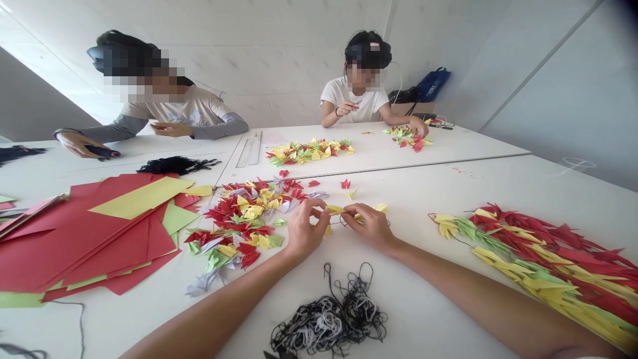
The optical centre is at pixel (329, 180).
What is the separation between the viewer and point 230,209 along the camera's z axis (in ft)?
1.263

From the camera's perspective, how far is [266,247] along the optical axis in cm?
31.7

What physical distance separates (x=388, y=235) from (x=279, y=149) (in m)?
0.549

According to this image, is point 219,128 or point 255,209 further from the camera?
point 219,128

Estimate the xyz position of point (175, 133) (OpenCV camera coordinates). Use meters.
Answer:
(-0.622, -0.251, 0.637)

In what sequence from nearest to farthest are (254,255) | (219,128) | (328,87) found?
(254,255), (219,128), (328,87)

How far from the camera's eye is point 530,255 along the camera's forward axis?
0.301m

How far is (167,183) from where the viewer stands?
474 millimetres

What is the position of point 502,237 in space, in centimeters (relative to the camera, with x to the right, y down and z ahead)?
(36.8, 16.2, 33.5)

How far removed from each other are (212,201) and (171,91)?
2.422ft

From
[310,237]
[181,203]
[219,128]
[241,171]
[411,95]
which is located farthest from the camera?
[411,95]

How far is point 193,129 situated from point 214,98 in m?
0.303

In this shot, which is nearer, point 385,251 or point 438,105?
point 385,251

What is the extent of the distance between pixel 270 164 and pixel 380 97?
0.851 metres

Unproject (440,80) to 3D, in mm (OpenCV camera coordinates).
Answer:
(1054, -1248, 1490)

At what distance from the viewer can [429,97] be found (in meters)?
1.658

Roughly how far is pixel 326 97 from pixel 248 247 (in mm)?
962

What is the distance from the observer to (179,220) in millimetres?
380

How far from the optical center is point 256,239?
320mm

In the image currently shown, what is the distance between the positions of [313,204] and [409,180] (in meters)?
0.388

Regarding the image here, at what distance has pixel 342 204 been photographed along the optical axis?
0.419m

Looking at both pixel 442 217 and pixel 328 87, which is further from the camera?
pixel 328 87

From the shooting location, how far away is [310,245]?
0.889 ft
